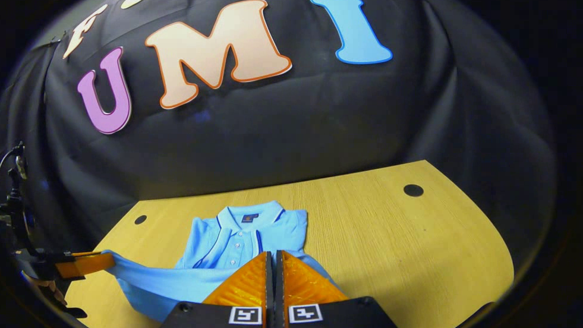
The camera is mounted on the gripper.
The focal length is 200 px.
**Which is the closer of the two, the point at (160,196) or the point at (221,53)? Answer in a sentence.**
Checking the point at (160,196) against the point at (221,53), the one with less depth is the point at (221,53).

**Which is the closer of the two, the point at (224,227) or the point at (161,212)? Answer in a sentence.**
Checking the point at (224,227) against the point at (161,212), the one with less depth is the point at (224,227).

**If I'm looking through this camera, how far away is the point at (291,142)? Answer in a sentence.**
The camera sees the point at (291,142) at a depth of 50.0 centimeters.

**I'd like to know the distance between the point at (224,227) and the point at (331,153). Answer in a sentence.**
The actual distance between the point at (224,227) and the point at (331,153) is close to 36.1 centimeters.

**Could you tell me how far apart the point at (221,53) and the point at (161,212) really are? Answer in a sentence.**
Going straight from the point at (221,53) to the point at (161,212) covers 58.3 centimeters.

**the depth at the point at (368,113)? Answer in a sentence.**
The camera is separated from the point at (368,113) by 47.4 centimeters.

**Let me know the depth of the point at (331,153). Answer in a sentence.**
The range from the camera to the point at (331,153) is 52.5 centimeters.

**Distance between the point at (291,142) and the point at (368,113) please
Answer in a sentence.**
The segment joining the point at (291,142) and the point at (368,113) has a length of 23.2 centimeters.

